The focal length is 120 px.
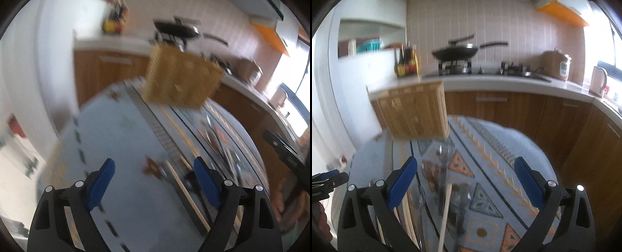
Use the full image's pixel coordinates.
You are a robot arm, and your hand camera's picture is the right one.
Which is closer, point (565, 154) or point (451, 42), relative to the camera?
point (451, 42)

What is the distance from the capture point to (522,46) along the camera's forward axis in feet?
2.71

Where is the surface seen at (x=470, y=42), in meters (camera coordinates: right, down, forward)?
(0.031, -0.724, 0.855)

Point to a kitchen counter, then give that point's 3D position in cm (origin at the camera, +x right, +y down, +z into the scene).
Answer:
(506, 81), at (16.9, -19.2, 46.9)

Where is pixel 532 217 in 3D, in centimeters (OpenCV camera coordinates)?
(11.7, 16.0, 14.0)

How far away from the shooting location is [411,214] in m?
0.15

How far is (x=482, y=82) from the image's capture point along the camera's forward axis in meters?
0.48

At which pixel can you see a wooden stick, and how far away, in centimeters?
(445,213), 16.0 centimeters

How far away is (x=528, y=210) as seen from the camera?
15.3cm

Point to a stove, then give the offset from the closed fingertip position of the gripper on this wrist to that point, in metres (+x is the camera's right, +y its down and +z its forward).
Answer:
[459, 69], offset (-0.049, -0.394, 0.568)

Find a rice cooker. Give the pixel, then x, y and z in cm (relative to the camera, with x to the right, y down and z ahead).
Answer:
[556, 64], at (73.5, -50.9, 67.0)

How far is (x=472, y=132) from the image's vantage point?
344mm

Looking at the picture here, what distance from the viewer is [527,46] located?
812 millimetres

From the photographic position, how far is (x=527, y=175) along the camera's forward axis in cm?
8.0

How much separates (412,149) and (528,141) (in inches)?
12.91

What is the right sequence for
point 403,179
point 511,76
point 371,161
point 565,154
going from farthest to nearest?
point 565,154
point 511,76
point 371,161
point 403,179

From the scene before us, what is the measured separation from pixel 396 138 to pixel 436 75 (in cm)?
42.3

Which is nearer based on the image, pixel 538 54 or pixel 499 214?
pixel 499 214

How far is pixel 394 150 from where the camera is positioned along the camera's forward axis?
290mm

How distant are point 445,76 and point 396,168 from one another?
0.49 meters

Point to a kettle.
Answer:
(599,81)

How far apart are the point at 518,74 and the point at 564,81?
563 mm
